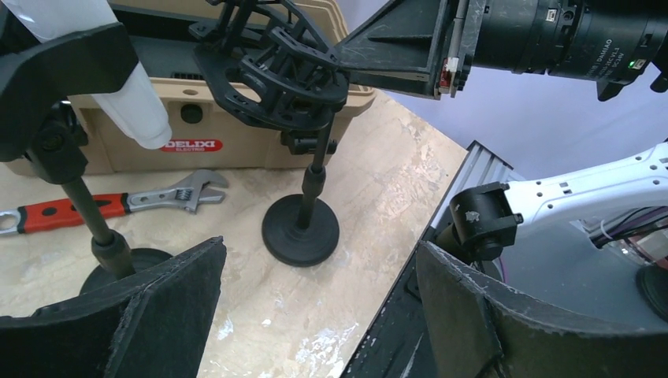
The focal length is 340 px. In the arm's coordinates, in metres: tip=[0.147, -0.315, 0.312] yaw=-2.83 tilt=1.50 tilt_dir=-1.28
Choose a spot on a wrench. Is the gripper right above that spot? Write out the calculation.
Wrench: at (50, 216)
Where the gripper would land: (259, 369)
Offset right in the image ≈ -0.260 m
Offset up in the image ≈ 0.142 m
Image right, in the arm's axes = (cos(yaw), sin(yaw)) = (cos(-2.83), sin(-2.83)) = (-0.952, -0.307)
Image up, in the arm's axes = (-sin(yaw), cos(yaw)) = (0.307, -0.952)
Move = offset right · image right + offset up · image up = -0.260 · (-0.952, -0.307) + 0.142 · (0.307, -0.952) = (0.291, -0.055) m
New position = tip + move = (0.147, -0.315) + (0.291, -0.055) = (0.438, -0.370) m
Distance to move = √(0.291² + (-0.055)²) = 0.296 m
Lined up (within 0.02 m)? 0.296 ≥ 0.02, so no
